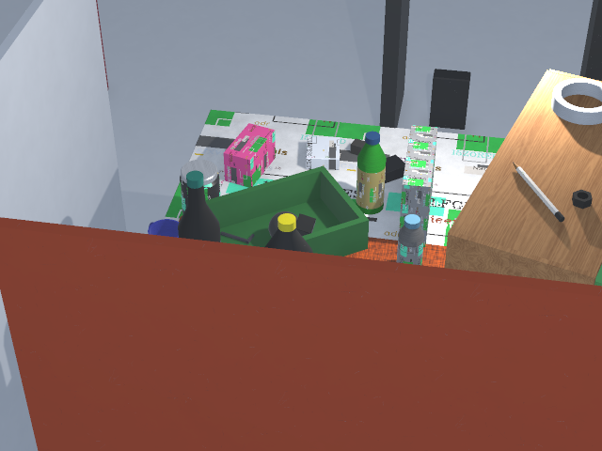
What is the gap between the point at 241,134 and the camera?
2493mm

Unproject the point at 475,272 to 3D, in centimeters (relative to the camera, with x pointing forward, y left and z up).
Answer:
(144.9, -22.1, -6.0)

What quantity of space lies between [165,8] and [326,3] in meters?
0.649

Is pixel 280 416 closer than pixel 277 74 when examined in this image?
Yes

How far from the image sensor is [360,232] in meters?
2.276

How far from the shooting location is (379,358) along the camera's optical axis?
61.14 inches

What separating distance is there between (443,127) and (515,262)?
2370 millimetres

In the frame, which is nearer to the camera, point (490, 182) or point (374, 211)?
point (490, 182)

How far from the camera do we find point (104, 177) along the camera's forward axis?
9.149 ft

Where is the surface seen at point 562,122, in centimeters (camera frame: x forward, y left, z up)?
(183.9, -42.0, 16.5)

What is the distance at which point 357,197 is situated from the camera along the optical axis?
2393 millimetres

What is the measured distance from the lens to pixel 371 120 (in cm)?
397.1

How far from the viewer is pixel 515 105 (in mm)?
4039

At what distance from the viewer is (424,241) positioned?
2.305 metres

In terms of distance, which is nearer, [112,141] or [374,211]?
[374,211]

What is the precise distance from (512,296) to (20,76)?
1.173m

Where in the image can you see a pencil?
[539,193]

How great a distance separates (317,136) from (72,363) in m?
1.047
